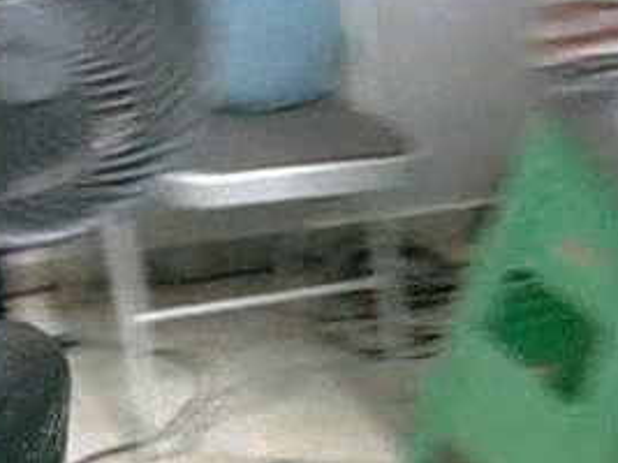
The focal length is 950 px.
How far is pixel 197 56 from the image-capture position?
2.136 feet

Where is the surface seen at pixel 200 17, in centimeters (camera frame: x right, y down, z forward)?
(-7.2, -14.1, 64.4)

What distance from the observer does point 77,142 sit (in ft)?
2.091

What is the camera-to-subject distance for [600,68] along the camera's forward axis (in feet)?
2.974

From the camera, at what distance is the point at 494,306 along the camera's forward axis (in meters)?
1.142

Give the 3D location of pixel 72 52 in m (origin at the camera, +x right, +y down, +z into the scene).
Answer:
(-0.150, -0.112, 0.611)

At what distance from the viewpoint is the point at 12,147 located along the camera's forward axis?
0.619 m

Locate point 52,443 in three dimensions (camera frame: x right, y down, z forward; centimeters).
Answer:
(-2.6, 2.1, 9.4)

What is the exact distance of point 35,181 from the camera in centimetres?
63.3

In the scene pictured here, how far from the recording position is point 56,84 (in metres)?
0.609

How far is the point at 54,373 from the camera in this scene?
95mm

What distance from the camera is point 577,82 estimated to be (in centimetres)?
93.4
